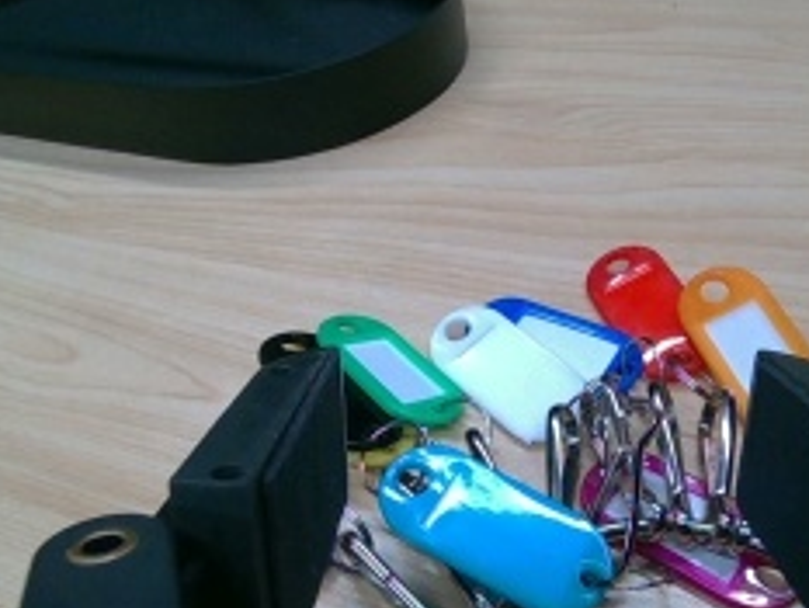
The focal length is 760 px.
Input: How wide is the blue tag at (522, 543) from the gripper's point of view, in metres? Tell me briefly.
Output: To fit around the blue tag at (522, 543), the fingers should spread 0.021 metres.
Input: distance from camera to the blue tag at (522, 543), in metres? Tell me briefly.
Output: The blue tag at (522, 543) lies at roughly 0.143 metres from the camera.
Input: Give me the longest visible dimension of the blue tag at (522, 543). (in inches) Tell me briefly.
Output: The maximum extent of the blue tag at (522, 543) is roughly 1.9 inches.
